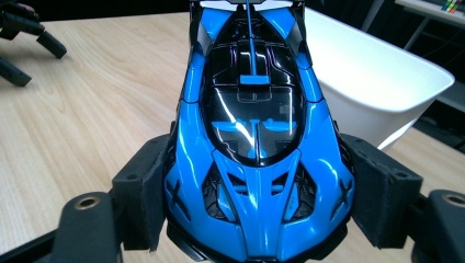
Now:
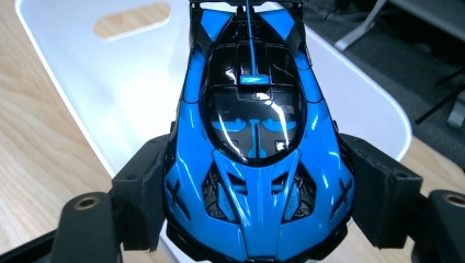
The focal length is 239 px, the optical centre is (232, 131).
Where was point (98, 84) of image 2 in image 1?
hidden
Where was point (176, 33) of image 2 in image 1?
hidden
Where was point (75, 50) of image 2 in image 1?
hidden
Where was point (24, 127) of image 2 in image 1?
[144, 102]
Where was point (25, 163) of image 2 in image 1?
[147, 122]
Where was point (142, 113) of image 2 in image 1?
hidden
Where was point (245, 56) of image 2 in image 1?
moved
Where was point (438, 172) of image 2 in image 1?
out of view
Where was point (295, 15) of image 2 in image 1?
on the gripper
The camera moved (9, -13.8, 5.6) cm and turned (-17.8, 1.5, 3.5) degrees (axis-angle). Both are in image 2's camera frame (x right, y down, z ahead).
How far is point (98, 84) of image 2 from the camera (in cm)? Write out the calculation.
In image 1: hidden, so can't triangulate
Depth by eye ≈ 26.7 cm
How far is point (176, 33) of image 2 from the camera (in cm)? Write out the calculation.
In image 1: hidden, so can't triangulate
Depth by eye ≈ 29.4 cm
